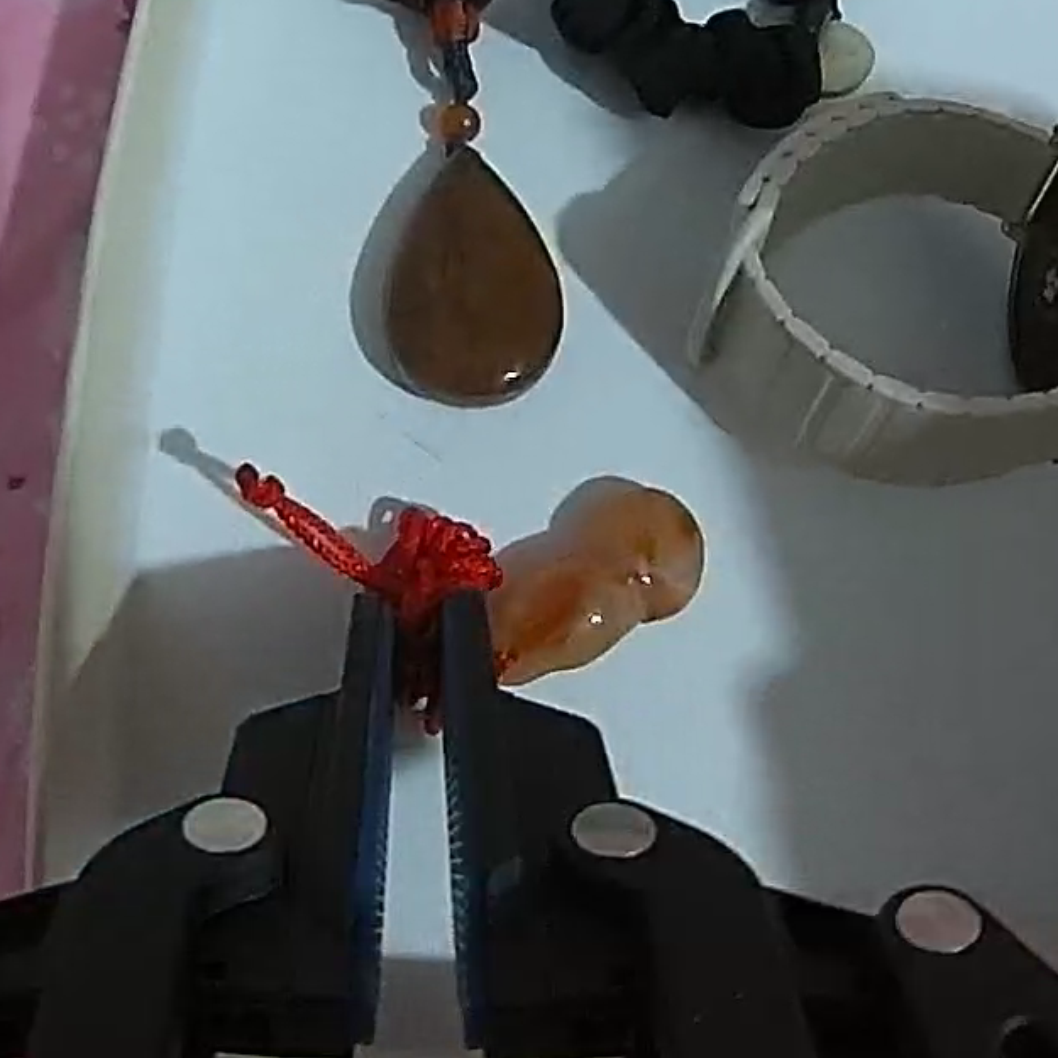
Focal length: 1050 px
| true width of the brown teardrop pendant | 23 mm. |
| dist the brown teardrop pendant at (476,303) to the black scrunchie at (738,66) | 61 mm. |
